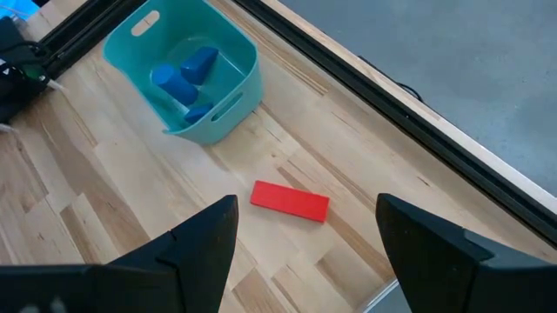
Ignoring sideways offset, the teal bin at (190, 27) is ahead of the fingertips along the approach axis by 37.8 cm.
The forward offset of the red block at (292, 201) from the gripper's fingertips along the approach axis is 19.2 cm.
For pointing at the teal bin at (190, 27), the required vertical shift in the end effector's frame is up.
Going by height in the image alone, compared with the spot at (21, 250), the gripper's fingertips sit higher.
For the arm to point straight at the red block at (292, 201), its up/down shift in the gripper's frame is 10.7 cm down.
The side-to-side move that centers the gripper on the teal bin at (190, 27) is 15.6 cm to the left.
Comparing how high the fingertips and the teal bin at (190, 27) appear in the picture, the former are lower.
